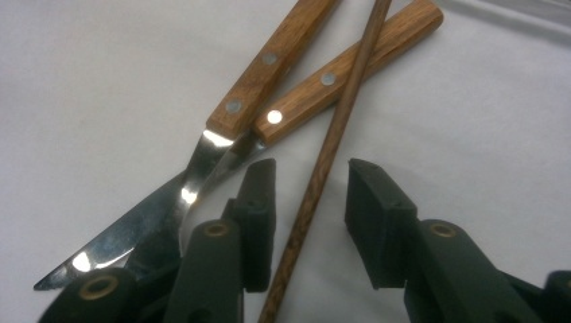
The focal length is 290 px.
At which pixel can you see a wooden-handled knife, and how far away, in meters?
[202, 155], 0.111 meters

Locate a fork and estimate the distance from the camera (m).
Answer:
(337, 72), 0.123 m

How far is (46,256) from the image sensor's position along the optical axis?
12.1 cm

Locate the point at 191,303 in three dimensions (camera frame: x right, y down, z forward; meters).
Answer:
(-0.015, 0.024, 0.048)

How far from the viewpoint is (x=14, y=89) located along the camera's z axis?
0.151m

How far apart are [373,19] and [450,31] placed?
42 mm

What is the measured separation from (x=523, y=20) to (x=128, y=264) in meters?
0.195

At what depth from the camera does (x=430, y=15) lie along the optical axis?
4.99 inches

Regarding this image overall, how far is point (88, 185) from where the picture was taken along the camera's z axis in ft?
0.425

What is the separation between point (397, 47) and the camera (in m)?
0.126

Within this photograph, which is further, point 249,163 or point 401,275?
point 249,163

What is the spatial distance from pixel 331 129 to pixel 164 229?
7.6cm

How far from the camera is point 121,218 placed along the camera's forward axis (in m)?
0.120

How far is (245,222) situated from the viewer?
0.232 feet

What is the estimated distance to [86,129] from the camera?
0.139 m

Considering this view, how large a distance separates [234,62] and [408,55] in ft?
0.268

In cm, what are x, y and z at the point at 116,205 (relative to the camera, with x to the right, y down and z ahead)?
(-7.2, 1.9, 12.5)

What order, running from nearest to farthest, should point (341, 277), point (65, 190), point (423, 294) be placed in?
point (423, 294), point (341, 277), point (65, 190)

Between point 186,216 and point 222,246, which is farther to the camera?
point 186,216

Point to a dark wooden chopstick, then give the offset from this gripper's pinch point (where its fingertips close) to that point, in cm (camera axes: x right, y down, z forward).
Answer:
[322, 167], offset (0.4, -0.4, -1.3)
